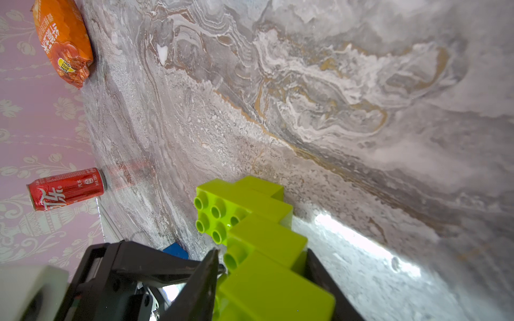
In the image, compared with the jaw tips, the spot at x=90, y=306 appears lower.
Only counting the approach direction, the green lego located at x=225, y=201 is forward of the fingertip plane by 3 centimeters.
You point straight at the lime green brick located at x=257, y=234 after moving 0 centimeters left and 2 centimeters up.
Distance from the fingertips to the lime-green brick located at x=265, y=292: 3 centimeters.
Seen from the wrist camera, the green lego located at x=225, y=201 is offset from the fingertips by 2 centimeters left.
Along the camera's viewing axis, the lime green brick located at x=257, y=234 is 9 centimeters out.
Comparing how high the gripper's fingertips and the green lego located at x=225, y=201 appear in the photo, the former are lower.
